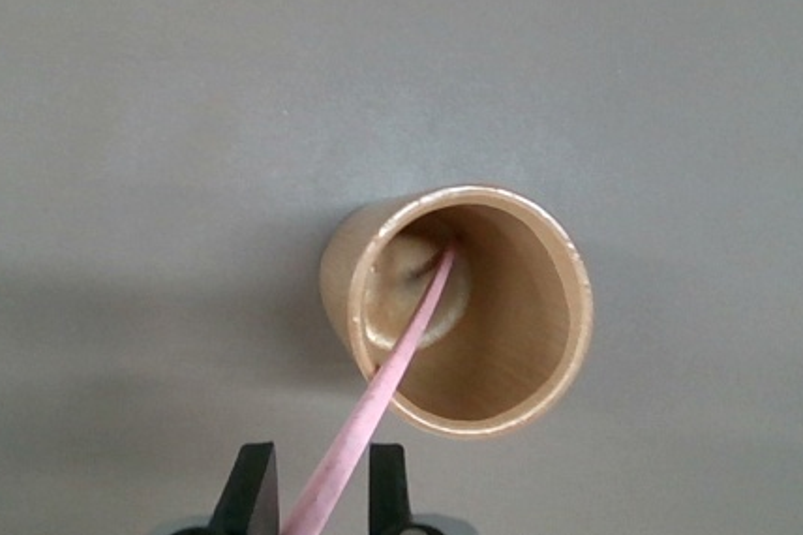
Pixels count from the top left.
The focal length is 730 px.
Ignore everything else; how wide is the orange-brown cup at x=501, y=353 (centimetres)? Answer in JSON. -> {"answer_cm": 8.1}
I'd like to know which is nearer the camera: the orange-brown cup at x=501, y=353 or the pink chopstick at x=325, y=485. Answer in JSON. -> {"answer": "pink chopstick"}
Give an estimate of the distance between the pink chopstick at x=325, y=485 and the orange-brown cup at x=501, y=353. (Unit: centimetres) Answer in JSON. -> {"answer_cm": 13.4}
